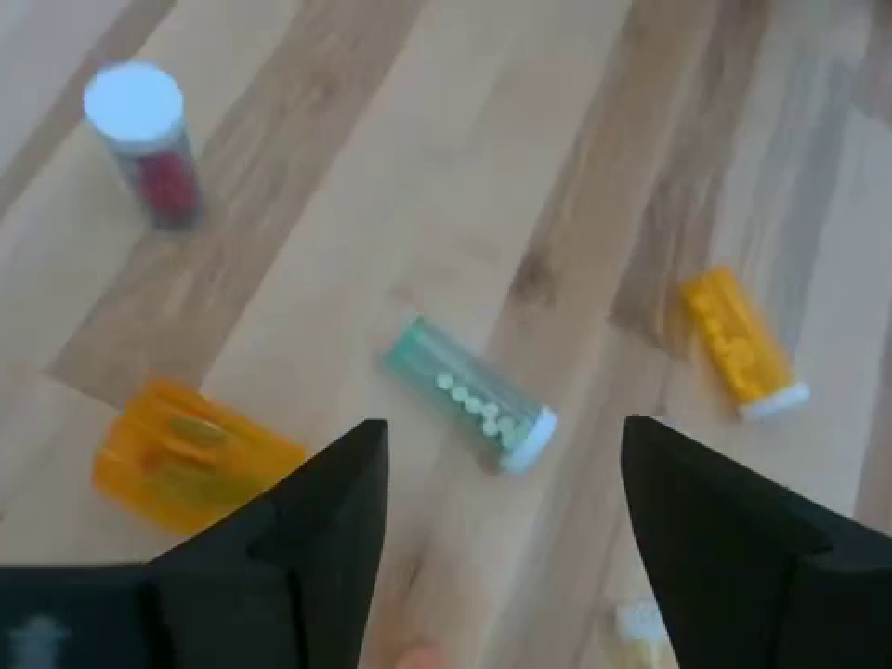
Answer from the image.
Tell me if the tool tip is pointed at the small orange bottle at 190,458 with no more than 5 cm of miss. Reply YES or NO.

NO.

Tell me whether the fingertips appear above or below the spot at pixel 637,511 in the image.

Above.

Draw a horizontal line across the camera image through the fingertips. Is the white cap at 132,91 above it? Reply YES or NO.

YES.

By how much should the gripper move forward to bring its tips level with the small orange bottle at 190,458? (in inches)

Roughly 2.7 in.

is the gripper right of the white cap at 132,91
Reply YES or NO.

YES.

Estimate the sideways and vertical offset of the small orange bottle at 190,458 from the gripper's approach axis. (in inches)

Left 3.4 in, then down 1.8 in.

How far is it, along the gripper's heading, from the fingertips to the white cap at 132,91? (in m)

Roughly 0.090 m.

